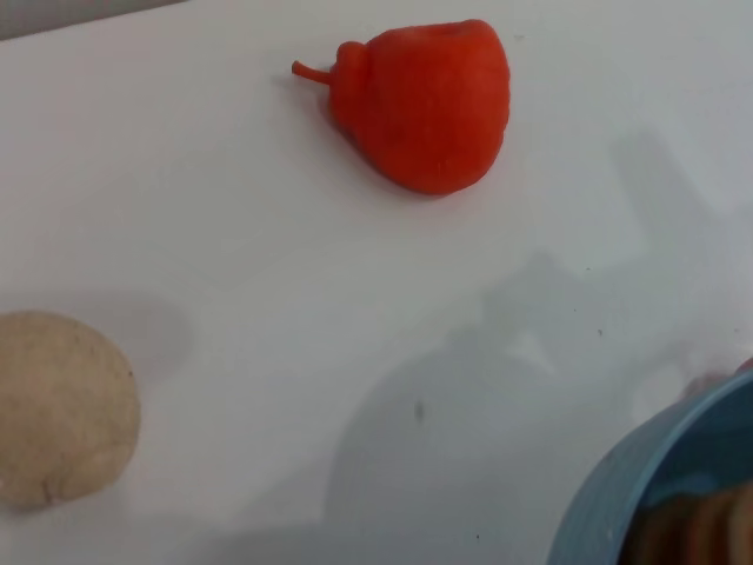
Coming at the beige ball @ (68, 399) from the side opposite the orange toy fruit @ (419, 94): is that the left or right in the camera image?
left
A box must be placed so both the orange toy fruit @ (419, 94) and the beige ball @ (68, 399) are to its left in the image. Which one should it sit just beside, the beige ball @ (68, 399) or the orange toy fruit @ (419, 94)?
the orange toy fruit
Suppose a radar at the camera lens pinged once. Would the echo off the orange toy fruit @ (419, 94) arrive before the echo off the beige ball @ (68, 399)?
no
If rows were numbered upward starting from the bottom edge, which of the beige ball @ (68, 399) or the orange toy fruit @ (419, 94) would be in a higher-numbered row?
the orange toy fruit
